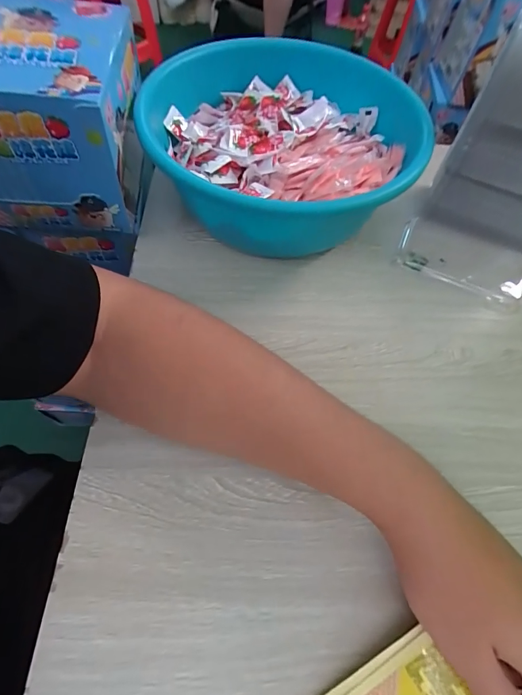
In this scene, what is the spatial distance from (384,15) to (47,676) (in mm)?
1637

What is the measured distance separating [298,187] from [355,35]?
4.333 feet

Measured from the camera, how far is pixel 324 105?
0.389 metres

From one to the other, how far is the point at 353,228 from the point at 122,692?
384 millimetres

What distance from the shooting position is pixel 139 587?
24.1 cm

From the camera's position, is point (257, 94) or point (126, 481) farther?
point (257, 94)

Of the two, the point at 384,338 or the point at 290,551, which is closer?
the point at 290,551

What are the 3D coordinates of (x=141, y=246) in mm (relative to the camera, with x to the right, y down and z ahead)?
(-128, -109, 391)

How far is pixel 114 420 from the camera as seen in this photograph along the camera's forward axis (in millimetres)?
296

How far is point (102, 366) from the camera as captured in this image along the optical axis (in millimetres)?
251

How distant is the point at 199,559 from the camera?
0.823 feet

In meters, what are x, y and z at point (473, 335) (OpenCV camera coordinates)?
(0.208, -0.011, 0.356)

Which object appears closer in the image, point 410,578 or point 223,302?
point 410,578

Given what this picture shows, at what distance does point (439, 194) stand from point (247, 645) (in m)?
0.428

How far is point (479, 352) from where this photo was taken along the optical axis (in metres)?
0.347

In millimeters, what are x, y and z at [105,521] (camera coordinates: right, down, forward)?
(-111, 124, 260)

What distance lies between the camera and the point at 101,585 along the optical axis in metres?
0.240

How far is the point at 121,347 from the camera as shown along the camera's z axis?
0.802 ft

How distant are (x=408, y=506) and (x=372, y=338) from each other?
180 millimetres

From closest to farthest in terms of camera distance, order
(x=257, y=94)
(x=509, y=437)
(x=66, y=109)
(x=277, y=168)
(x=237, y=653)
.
(x=237, y=653), (x=66, y=109), (x=509, y=437), (x=277, y=168), (x=257, y=94)

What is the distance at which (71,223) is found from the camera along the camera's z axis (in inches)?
14.39

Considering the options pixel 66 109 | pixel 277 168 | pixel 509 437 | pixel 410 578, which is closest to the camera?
pixel 410 578

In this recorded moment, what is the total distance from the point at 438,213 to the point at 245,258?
0.218 metres
